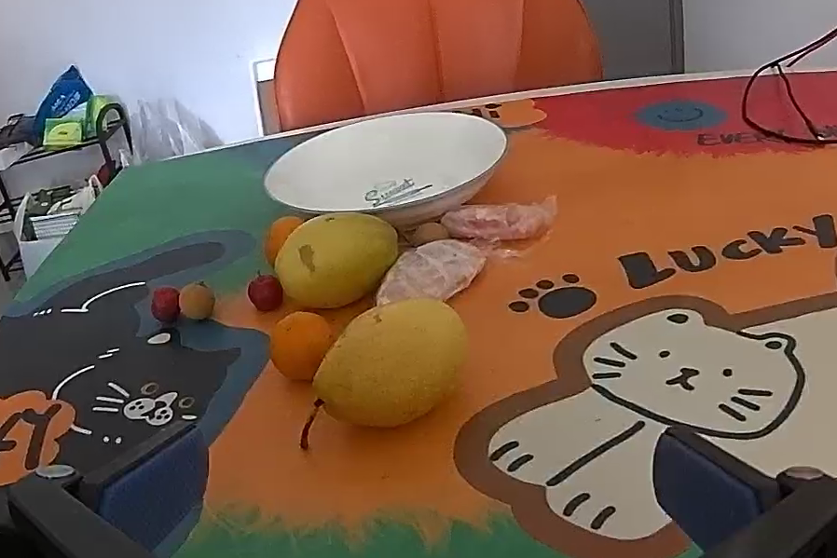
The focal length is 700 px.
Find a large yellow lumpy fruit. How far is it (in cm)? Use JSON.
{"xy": [332, 260], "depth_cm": 42.2}
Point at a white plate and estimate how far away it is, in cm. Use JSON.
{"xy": [394, 168], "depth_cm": 61.6}
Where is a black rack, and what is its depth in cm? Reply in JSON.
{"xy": [109, 121], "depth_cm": 207.6}
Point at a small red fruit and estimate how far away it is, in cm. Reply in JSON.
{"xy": [265, 293], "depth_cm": 45.9}
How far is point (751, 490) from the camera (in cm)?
9.2
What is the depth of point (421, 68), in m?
1.01
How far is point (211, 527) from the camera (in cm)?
30.6
